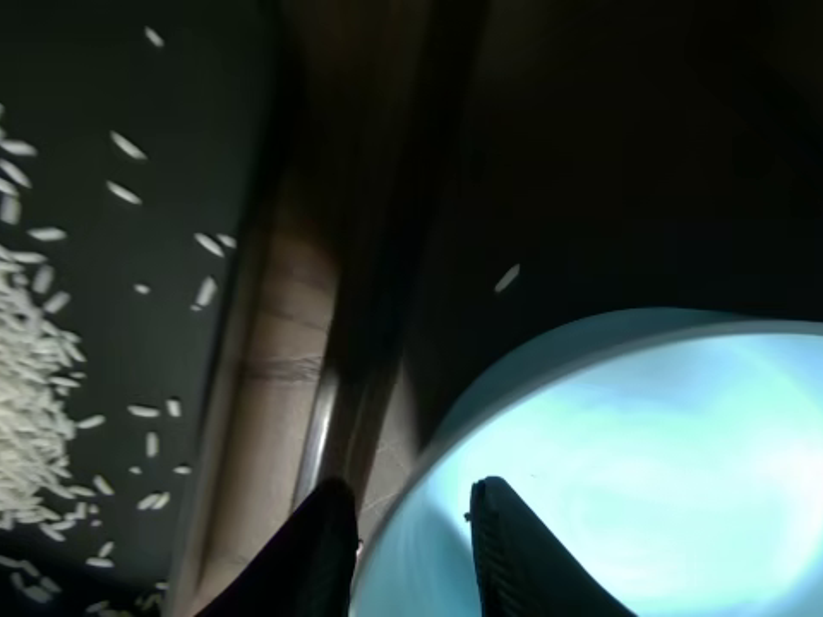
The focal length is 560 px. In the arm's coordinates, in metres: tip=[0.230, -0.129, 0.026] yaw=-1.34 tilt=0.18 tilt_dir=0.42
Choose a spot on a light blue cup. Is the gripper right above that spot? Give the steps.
Light blue cup: at (717, 444)
Going straight down, the gripper lands at: (408, 411)
Error right in the image ~ 0.074 m
Error up in the image ~ -0.008 m
Image right, in the arm's axes = (cos(yaw), sin(yaw)) = (cos(-1.34), sin(-1.34)) = (0.229, -0.973)
Image up, in the arm's axes = (-sin(yaw), cos(yaw)) = (0.973, 0.229)
Move = error right * image right + error up * image up = 0.074 * (0.229, -0.973) + (-0.008) * (0.973, 0.229) = (0.009, -0.074) m
Target = tip + move = (0.230, -0.129) + (0.009, -0.074) = (0.239, -0.203) m
Distance to move = sqrt(0.009**2 + (-0.074)**2) = 0.075 m
Lined up (within 0.02 m)? 0.075 >= 0.02, so no
